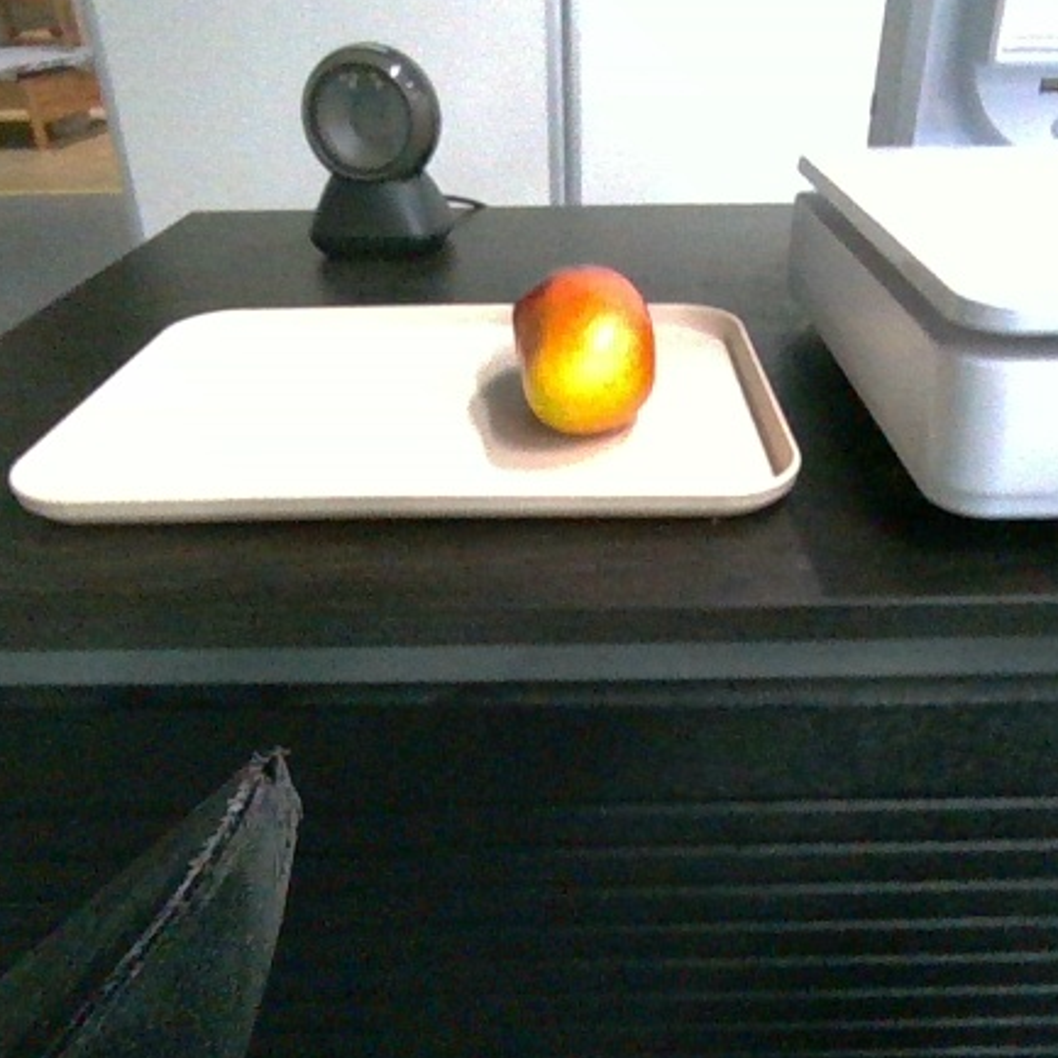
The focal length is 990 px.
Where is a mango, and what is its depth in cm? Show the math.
Location: (587, 345)
Endpoints: (520, 361), (655, 341)
Apparent size = √((655 - 520)² + (361 - 341)²) = 136 px
Physical size ≈ 5.7 cm
Depth = focal length · physical size / apparent size = 990 · 5.7 / 136 = 41.5 cm
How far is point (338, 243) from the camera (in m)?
0.681
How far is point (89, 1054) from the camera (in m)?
0.066
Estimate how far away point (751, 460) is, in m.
0.399
